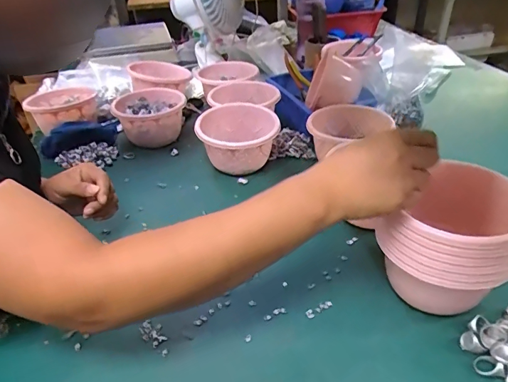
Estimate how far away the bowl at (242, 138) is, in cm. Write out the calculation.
Endpoints: (194, 128), (280, 128)
Real size ≈ 15.9 cm
Apparent size = 280 − 194 = 86 px
Focal length ≈ 410 px
Depth = focal length × real size ÷ apparent size = 410 × 15.9 ÷ 86 = 75.8 cm
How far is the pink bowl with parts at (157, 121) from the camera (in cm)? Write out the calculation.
Endpoints: (111, 105), (185, 105)
Real size ≈ 15.6 cm
Apparent size = 185 − 111 = 74 px
Depth = focal length × real size ÷ apparent size = 410 × 15.6 ÷ 74 = 86.4 cm
